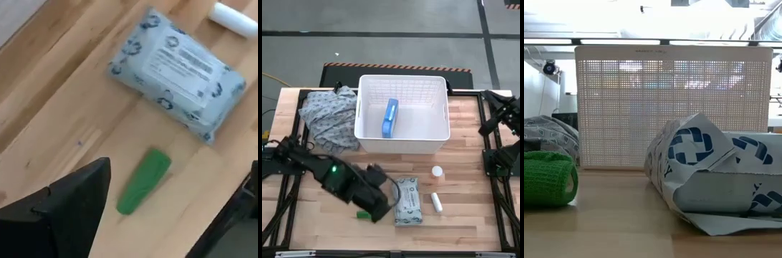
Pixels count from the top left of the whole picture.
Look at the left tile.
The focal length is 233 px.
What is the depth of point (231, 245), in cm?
38.8
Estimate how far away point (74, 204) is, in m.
0.072
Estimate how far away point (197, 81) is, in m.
0.327
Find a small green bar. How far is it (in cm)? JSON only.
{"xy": [144, 181], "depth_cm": 33.5}
